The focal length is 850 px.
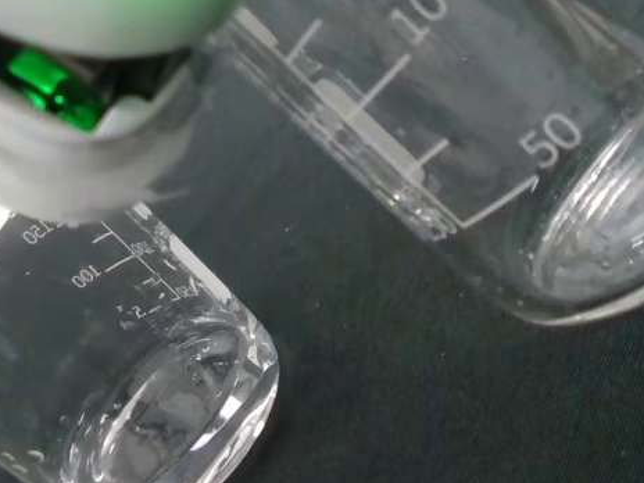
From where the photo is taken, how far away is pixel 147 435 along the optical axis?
0.188 metres

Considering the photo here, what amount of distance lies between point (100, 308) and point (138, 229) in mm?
19

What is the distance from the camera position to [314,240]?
251 mm

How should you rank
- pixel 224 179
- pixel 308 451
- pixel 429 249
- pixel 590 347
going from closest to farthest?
pixel 590 347
pixel 308 451
pixel 429 249
pixel 224 179

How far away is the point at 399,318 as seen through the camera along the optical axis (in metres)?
0.197

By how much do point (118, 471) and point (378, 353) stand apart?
0.063 metres

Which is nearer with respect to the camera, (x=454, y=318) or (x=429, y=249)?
(x=454, y=318)

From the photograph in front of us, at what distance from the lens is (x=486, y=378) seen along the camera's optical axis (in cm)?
16.6

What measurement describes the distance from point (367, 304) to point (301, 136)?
0.125 metres

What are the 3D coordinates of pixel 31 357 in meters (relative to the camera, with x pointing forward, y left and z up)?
(0.174, 0.060, -0.024)

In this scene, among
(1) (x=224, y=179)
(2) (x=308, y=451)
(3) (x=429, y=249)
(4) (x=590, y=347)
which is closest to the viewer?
(4) (x=590, y=347)

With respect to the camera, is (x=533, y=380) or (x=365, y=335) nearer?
(x=533, y=380)

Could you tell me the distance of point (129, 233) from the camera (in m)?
0.183

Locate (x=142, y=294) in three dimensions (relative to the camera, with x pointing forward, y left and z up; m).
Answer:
(0.187, 0.040, -0.012)

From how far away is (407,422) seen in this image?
169 mm

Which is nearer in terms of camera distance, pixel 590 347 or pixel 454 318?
pixel 590 347

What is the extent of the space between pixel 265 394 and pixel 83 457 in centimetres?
4.3

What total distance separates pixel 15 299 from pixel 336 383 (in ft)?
0.235

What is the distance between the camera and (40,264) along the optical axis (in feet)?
0.561

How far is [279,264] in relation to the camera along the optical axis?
25.2cm

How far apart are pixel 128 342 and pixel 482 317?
0.253ft

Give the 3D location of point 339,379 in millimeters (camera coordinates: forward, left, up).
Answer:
(193, -4, -32)

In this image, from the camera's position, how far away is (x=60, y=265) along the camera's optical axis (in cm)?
17.4
